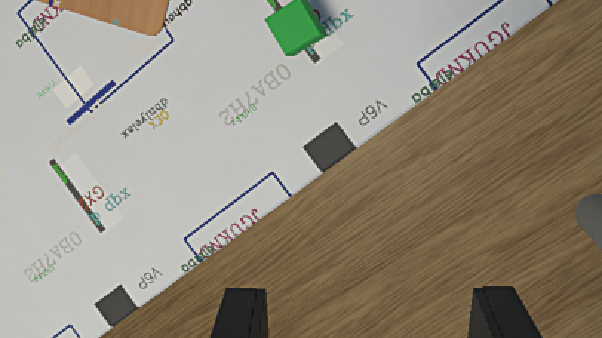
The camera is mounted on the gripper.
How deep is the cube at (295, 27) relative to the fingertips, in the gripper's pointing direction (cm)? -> About 22.5 cm
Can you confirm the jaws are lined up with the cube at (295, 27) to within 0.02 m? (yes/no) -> No
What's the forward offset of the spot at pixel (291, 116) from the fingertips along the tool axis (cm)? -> About 23.6 cm
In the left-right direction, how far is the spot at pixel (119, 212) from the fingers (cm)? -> Left by 16.5 cm
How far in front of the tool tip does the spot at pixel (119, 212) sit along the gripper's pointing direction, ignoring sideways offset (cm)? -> About 23.9 cm
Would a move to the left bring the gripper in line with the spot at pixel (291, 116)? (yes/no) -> Yes
